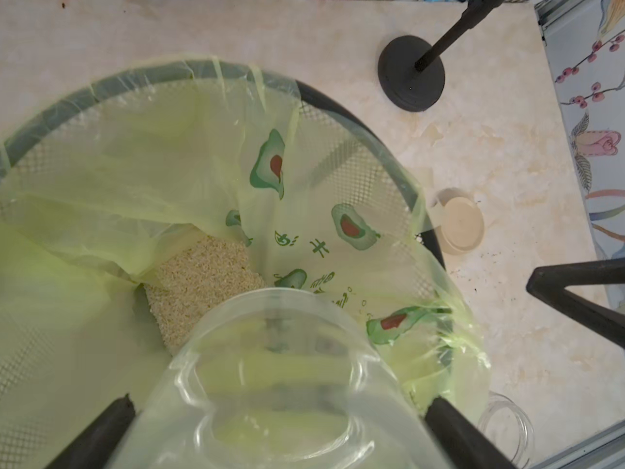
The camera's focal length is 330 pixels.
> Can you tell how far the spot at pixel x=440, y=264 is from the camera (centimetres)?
Its depth is about 17.2 centimetres.
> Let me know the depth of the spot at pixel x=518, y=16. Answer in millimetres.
Depth: 629 millimetres.
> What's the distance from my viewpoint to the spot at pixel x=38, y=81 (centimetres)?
Roughly 34.7 centimetres.
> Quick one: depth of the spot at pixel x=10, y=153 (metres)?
It's 0.120 metres away.
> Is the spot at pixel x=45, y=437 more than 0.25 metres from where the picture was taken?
no
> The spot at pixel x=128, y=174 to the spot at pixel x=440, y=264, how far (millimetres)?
Straight line: 174 millimetres.
